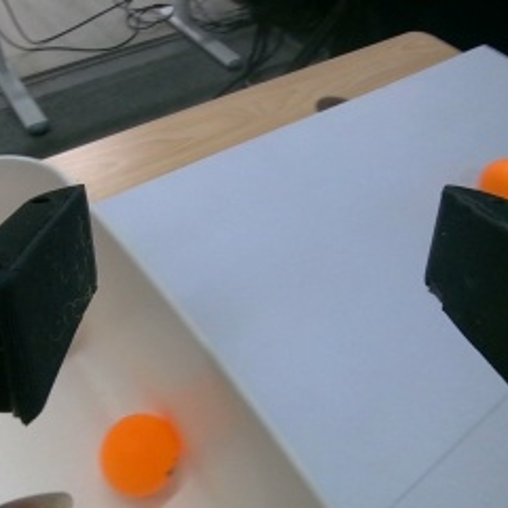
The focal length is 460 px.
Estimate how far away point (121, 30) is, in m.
2.00
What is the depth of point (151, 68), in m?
1.82
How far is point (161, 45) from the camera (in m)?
1.95
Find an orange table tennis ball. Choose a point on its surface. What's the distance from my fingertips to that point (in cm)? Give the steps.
Where the fingertips would meet: pixel (252, 234), depth ≈ 10.8 cm
Orange table tennis ball: pixel (140, 445), depth ≈ 24.1 cm
Forward = object depth - fingertip depth = 24.1 - 10.8 = 13.3 cm
Right of the fingertips ≈ -5.3 cm
Down from the fingertips ≈ 10.5 cm
Total distance = √(forward² + right² + down²) = √(13.3² + (-5.3)² + 10.5²) = 17.8 cm
